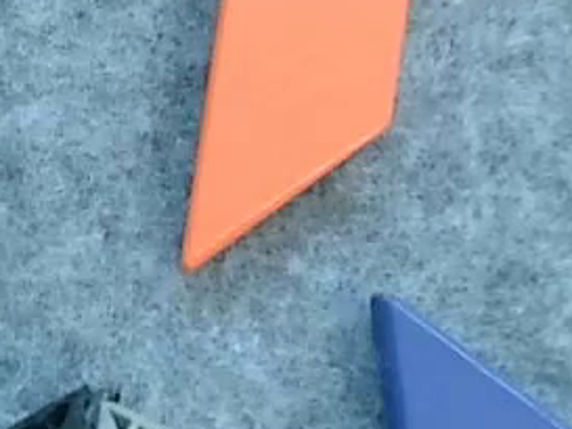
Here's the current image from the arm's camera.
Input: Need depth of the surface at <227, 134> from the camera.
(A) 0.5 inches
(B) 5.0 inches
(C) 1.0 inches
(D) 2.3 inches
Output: B
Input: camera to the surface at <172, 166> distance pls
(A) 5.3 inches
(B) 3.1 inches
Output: A
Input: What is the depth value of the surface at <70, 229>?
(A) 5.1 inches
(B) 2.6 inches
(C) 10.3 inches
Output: A
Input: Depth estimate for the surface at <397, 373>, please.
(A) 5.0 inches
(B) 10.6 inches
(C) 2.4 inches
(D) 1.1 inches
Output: A
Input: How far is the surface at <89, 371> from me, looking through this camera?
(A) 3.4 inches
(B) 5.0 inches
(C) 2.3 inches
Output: B
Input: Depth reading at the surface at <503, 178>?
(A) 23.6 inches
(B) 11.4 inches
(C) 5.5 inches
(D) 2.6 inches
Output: C
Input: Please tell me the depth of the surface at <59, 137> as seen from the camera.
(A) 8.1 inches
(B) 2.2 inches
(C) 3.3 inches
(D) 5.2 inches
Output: D
